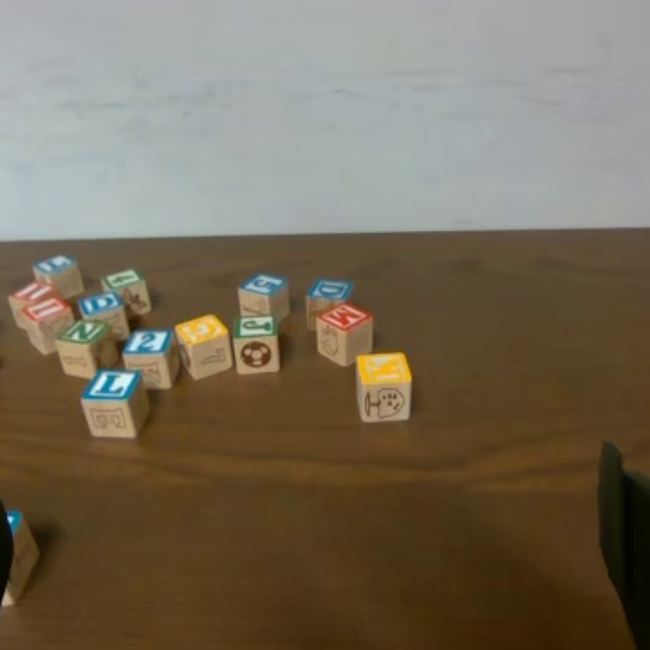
Robot, how far forward along the tool axis is the cube near (x=114, y=403) from your fingertips?
[1] 35.8 in
[2] 8.8 in
[3] 4.3 in
[4] 17.7 in
2
Does the cube near (x=114, y=403) appear on the left or right relative to the tool tip?
[1] left
[2] right
1
